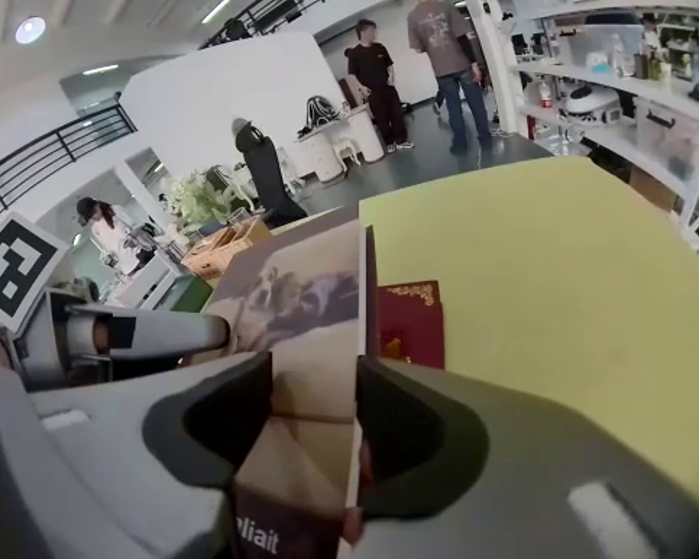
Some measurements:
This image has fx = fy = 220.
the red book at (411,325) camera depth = 26.1 centimetres
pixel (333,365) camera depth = 10.6 centimetres
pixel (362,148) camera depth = 276.4 centimetres
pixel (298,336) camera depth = 11.6 centimetres
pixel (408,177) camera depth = 219.7 centimetres
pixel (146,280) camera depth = 86.2 centimetres
